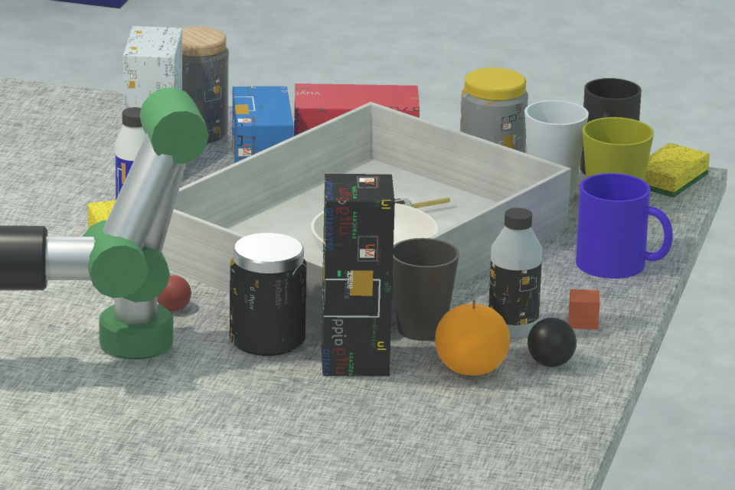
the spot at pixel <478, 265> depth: 3.73 m
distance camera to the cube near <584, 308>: 3.61 m
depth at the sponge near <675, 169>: 3.95 m
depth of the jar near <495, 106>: 3.96 m
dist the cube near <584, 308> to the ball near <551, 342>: 0.12 m
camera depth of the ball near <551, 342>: 3.50 m
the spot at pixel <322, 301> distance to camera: 3.52 m
